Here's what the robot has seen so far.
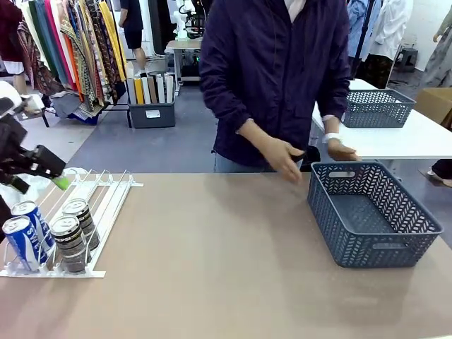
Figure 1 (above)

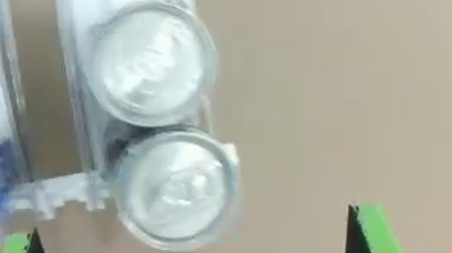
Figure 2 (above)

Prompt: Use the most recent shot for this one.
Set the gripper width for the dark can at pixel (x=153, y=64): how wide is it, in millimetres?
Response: 54 millimetres.

